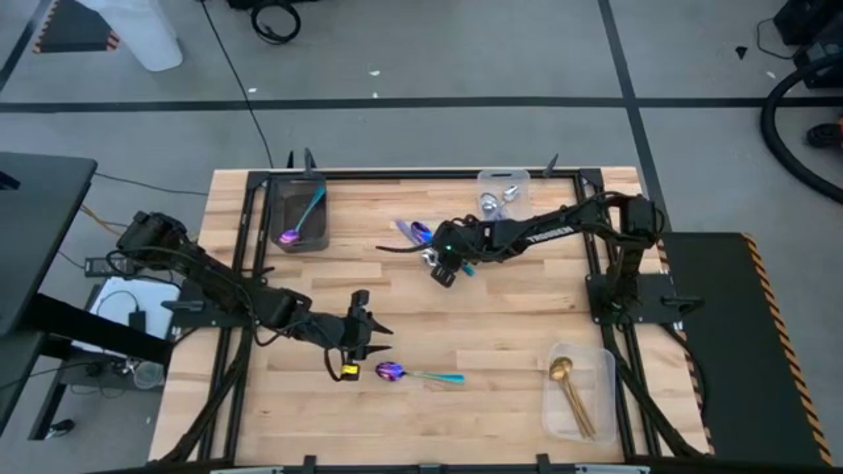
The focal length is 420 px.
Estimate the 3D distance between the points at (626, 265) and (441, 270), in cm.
38.5
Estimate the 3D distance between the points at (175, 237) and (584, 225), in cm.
70.5
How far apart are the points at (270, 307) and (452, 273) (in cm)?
41.4
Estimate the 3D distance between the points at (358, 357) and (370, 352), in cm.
3.0
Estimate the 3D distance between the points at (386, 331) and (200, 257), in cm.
38.9
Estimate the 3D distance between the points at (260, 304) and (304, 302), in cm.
7.9
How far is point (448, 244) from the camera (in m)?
0.865
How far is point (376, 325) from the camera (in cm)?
87.5
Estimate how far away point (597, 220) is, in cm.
70.7
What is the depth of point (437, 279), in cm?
97.1
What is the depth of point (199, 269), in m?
0.686
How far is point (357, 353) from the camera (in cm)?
83.1
